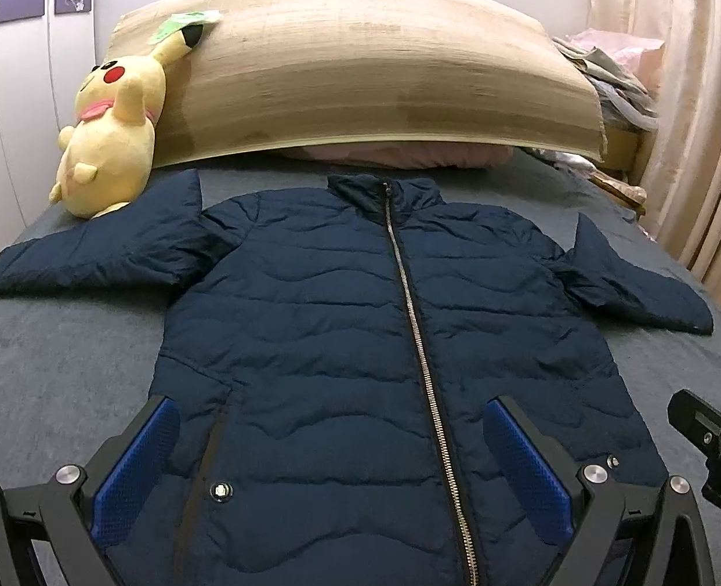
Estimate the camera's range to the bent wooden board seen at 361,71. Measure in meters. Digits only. 0.556
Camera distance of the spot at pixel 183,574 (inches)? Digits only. 5.6
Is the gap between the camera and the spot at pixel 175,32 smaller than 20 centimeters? No
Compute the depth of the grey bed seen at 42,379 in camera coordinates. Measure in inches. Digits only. 9.2
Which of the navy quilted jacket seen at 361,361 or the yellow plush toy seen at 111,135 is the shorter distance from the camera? navy quilted jacket
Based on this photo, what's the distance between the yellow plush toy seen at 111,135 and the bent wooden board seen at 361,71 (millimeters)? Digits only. 434
